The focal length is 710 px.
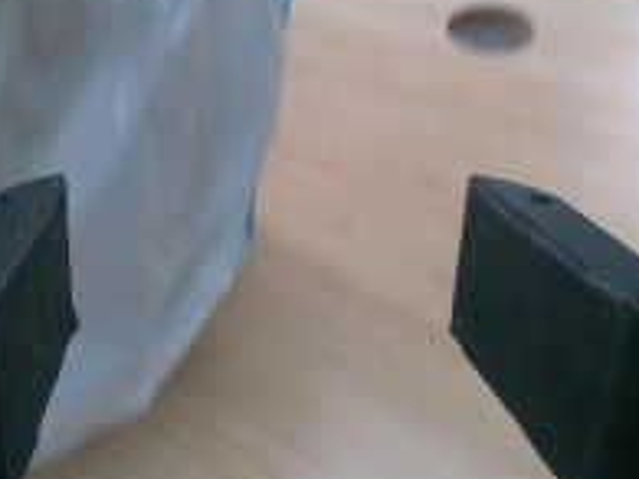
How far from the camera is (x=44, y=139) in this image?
163 millimetres

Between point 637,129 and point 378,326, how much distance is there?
17.6cm

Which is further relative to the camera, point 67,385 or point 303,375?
point 303,375

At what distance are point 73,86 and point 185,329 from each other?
0.325ft

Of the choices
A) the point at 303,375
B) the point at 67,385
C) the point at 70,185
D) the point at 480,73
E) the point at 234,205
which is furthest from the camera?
the point at 480,73

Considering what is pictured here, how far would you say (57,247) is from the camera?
0.09 metres

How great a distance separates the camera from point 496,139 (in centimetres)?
37.7

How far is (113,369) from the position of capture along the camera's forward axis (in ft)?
0.66

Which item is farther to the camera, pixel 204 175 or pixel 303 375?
pixel 303 375

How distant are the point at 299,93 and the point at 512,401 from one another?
1.076 ft

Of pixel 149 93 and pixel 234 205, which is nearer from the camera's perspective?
pixel 149 93

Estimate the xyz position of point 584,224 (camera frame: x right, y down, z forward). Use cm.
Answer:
(3.2, -0.2, 9.3)

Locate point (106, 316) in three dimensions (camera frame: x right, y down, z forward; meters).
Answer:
(-0.059, 0.022, 0.194)

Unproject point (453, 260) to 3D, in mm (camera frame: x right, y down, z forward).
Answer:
(57, 9, 330)

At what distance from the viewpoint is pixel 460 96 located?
1.309 feet

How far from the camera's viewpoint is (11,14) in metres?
0.14

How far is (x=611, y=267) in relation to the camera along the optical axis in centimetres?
8.4

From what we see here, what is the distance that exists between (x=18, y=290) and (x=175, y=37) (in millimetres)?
111

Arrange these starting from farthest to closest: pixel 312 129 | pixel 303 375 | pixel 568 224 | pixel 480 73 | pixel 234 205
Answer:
1. pixel 480 73
2. pixel 312 129
3. pixel 303 375
4. pixel 234 205
5. pixel 568 224

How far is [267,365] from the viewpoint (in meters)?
0.30

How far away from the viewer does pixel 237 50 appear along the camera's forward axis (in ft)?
0.64

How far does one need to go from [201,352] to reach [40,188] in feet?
0.69

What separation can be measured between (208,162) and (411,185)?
16.9 cm
